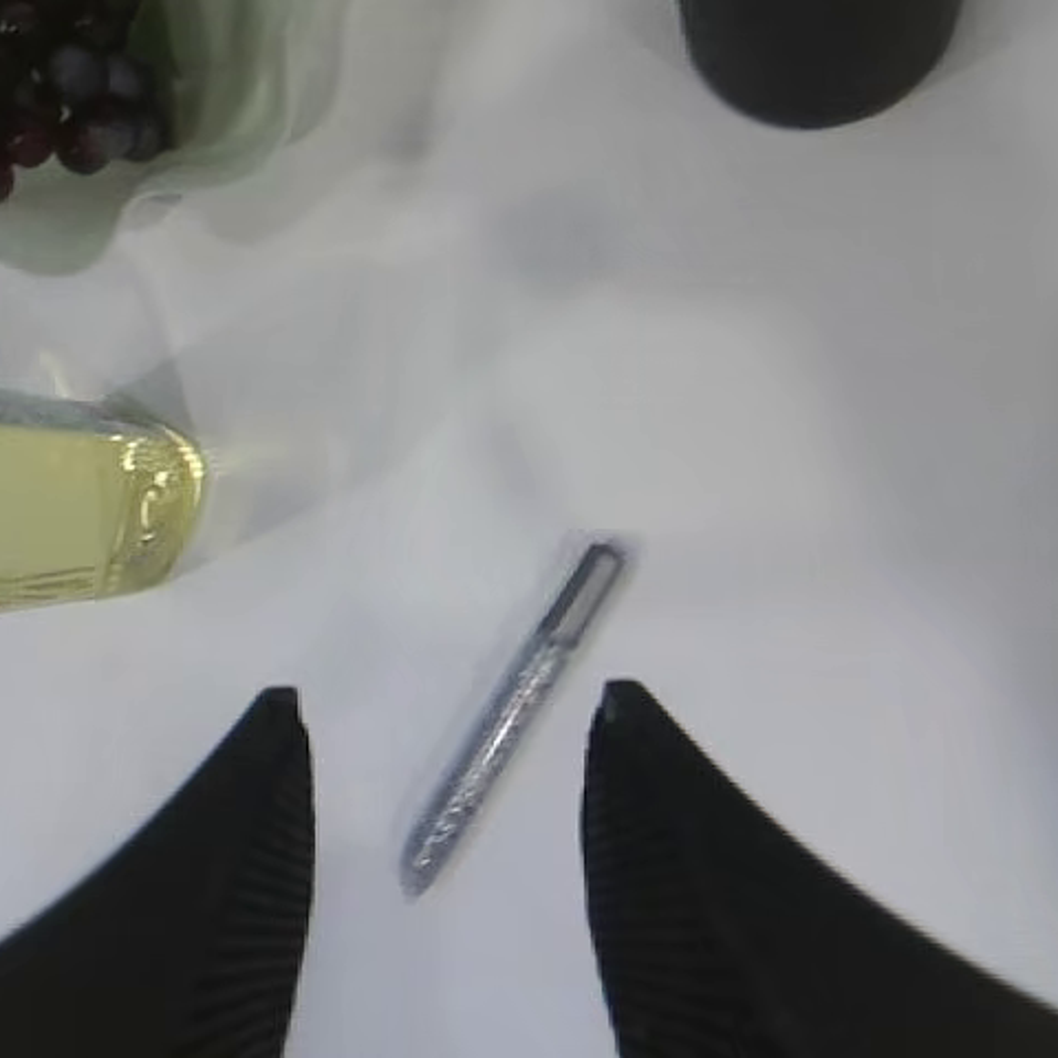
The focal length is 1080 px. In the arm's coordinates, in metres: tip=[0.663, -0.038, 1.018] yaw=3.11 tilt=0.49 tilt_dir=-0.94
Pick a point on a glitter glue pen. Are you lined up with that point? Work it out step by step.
Glitter glue pen: pixel (514, 715)
Where the gripper would land: (653, 537)
Offset right in the picture ~ -0.041 m
Offset up in the picture ~ -0.056 m
Picture right, in the arm's axes = (cos(yaw), sin(yaw)) = (cos(3.11), sin(3.11)) = (-1.000, 0.032)
Picture up, in the arm's axes = (-sin(yaw), cos(yaw)) = (-0.032, -1.000)
Move = offset right * picture right + offset up * picture up = -0.041 * (-1.000, 0.032) + (-0.056) * (-0.032, -1.000) = (0.043, 0.055) m
Target = tip + move = (0.663, -0.038) + (0.043, 0.055) = (0.706, 0.017) m
Distance to move = sqrt(0.043**2 + 0.055**2) = 0.070 m
Lined up (within 0.02 m)? 0.070 >= 0.02, so no
